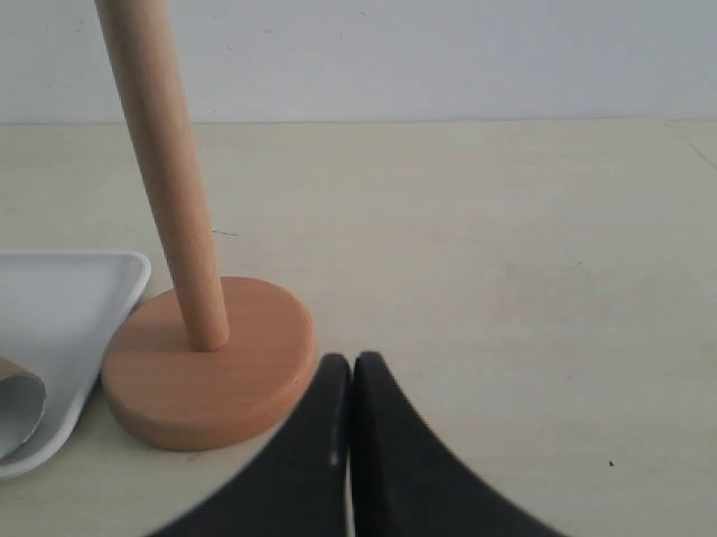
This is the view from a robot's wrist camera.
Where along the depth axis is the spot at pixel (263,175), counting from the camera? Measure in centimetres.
55.4

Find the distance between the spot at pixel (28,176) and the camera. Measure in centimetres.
56.1

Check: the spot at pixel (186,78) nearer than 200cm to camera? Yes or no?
yes

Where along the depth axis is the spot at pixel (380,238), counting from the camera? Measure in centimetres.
45.7

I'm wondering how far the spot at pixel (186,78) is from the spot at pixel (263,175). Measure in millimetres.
176

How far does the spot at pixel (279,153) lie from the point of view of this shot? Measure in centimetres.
59.4

